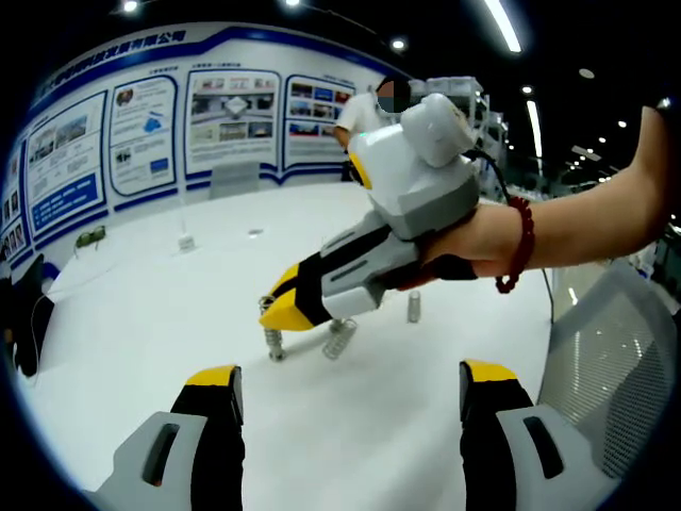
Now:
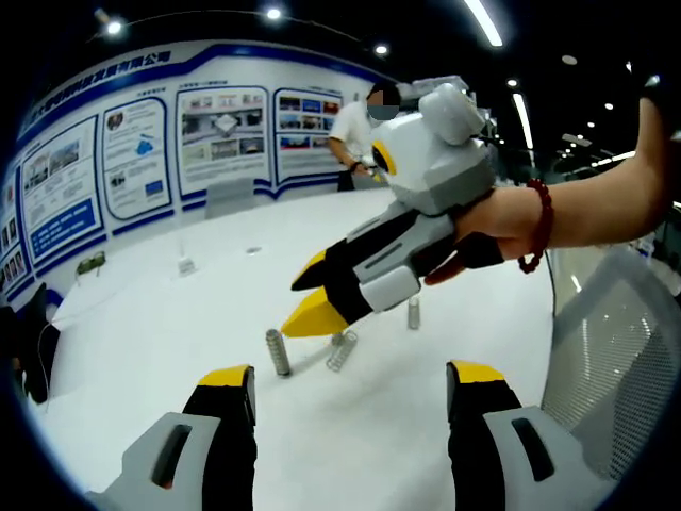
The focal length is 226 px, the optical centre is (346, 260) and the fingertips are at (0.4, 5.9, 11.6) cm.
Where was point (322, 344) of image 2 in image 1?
[319, 330]
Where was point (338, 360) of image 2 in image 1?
[335, 347]
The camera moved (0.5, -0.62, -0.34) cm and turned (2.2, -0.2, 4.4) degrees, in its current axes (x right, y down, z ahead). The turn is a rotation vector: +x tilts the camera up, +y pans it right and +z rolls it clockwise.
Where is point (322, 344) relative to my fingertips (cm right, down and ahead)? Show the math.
Same point in image 1: (319, 330)
Lens distortion: small
With the camera's turn undone = (319, 330) rotated by (-2.2, 0.2, -4.4) degrees = (325, 341)
Shift in x = 325 - 322 = 3 px, too small to triangulate
Depth ≈ 24.8 cm
Right of the camera ≈ -2.7 cm
Down from the camera ≈ 9.7 cm
Offset = (right, down, depth) - fingertips = (-2.7, 9.7, 24.8) - (0.4, 5.9, 11.6) = (-3.1, 3.8, 13.2) cm
Would the fingertips close on that exact spot? no
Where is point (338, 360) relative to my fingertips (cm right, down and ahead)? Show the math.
Same point in image 1: (335, 347)
Lens distortion: small
With the camera's turn undone = (335, 347) rotated by (-2.2, 0.2, -4.4) degrees = (343, 358)
Shift in x = 343 - 338 = 5 px, too small to triangulate
Depth ≈ 22.1 cm
Right of the camera ≈ -0.8 cm
Down from the camera ≈ 10.4 cm
Offset = (right, down, depth) - fingertips = (-0.8, 10.4, 22.1) - (0.4, 5.9, 11.6) = (-1.2, 4.5, 10.5) cm
Would the fingertips close on that exact spot? no
